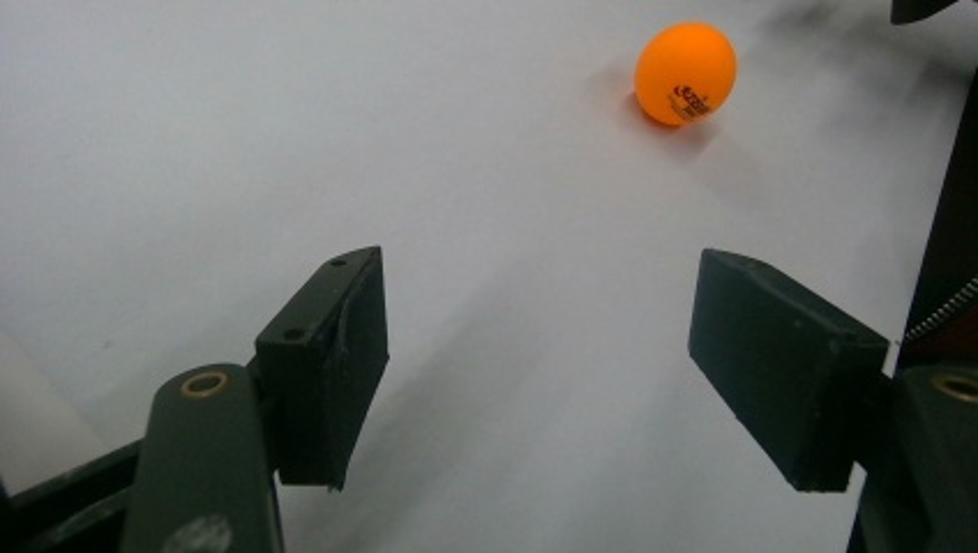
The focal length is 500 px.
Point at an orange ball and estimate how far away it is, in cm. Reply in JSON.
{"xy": [686, 74], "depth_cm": 19.4}
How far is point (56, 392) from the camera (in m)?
0.12
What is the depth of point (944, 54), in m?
0.32
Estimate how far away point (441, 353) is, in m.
0.15
